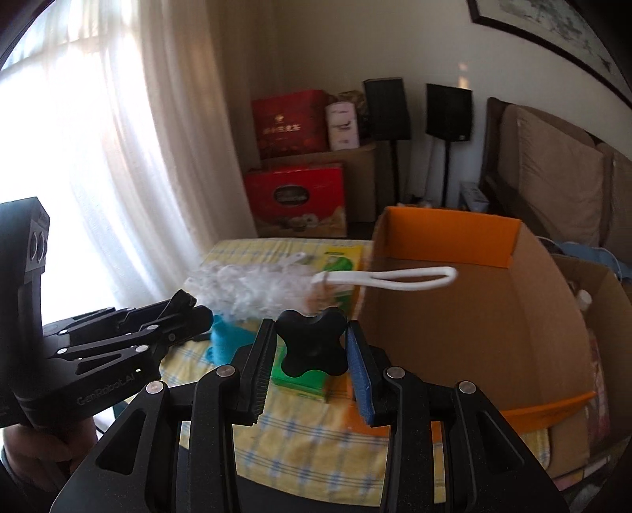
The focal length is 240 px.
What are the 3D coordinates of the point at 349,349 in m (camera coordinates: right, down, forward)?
(0.018, 0.039, 0.103)

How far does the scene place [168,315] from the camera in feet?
0.450

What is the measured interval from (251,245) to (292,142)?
1.320 feet

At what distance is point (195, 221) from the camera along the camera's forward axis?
1.590 ft

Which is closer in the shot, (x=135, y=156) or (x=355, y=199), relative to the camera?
(x=135, y=156)

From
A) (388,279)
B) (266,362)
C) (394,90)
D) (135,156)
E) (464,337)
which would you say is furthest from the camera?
(394,90)

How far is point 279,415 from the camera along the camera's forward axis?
0.716ft

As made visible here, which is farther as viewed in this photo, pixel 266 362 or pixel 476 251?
pixel 476 251

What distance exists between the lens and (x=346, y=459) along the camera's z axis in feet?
0.559

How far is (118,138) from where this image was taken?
1.091ft

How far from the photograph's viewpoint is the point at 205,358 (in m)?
0.288

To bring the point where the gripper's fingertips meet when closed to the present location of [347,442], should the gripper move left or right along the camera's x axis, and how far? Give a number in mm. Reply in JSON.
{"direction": "right", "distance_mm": 36}

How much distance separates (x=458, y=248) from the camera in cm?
33.8

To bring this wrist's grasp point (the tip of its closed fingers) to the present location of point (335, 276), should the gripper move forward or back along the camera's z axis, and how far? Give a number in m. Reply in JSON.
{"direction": "forward", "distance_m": 0.112}

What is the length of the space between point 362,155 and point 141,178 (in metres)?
0.612

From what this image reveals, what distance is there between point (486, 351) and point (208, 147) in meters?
0.674

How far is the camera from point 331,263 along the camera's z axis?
0.343m

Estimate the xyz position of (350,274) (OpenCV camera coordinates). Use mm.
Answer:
(39, 12, 235)

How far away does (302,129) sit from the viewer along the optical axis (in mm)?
667

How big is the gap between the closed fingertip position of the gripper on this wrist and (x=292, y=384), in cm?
12.0

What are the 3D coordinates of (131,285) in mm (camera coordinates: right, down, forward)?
(-434, 58, 476)

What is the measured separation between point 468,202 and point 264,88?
90.4cm

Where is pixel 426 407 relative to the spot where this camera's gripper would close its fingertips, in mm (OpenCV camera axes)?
(34, 7, -72)

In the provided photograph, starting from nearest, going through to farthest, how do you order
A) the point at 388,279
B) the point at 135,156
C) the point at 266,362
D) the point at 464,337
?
the point at 266,362, the point at 388,279, the point at 464,337, the point at 135,156

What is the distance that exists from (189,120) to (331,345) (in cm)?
57.7

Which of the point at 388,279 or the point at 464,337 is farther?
the point at 464,337

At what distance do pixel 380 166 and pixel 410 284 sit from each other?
0.883 m
